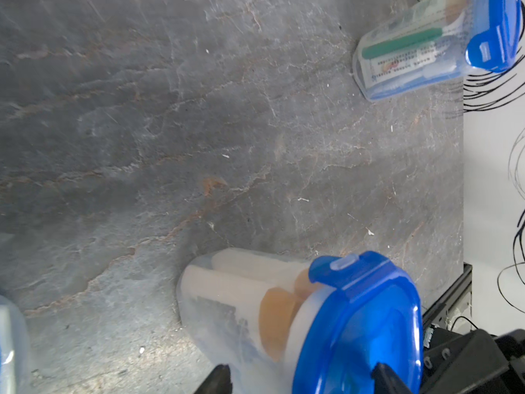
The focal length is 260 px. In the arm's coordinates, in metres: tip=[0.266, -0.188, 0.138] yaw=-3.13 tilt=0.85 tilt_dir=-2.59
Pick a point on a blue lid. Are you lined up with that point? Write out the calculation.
Blue lid: pixel (358, 333)
Going straight down, the gripper lands at: (301, 373)
Offset right in the image ≈ 0.015 m
Offset up in the image ≈ 0.015 m
Image right, in the arm's axes = (cos(yaw), sin(yaw)) = (cos(-3.13), sin(-3.13)) = (-1.000, -0.012)
Image up, in the arm's axes = (-sin(yaw), cos(yaw)) = (0.012, -1.000)
Move = offset right · image right + offset up · image up = 0.015 · (-1.000, -0.012) + 0.015 · (0.012, -1.000) = (-0.015, -0.015) m
Goal = tip + move = (0.266, -0.188) + (-0.015, -0.015) = (0.251, -0.203) m
Length of the move = √((-0.015)² + (-0.015)²) = 0.021 m
Lined up (within 0.02 m)? 0.021 ≥ 0.02, so no
